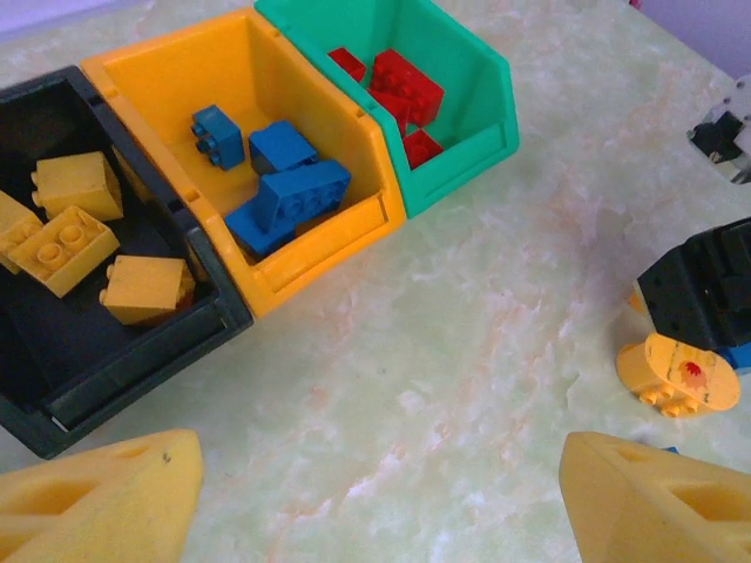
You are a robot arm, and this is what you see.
<question>Find: distance between gripper tips and the yellow lego at [74, 243]. Roughly is fine.</question>
<answer>26 centimeters</answer>
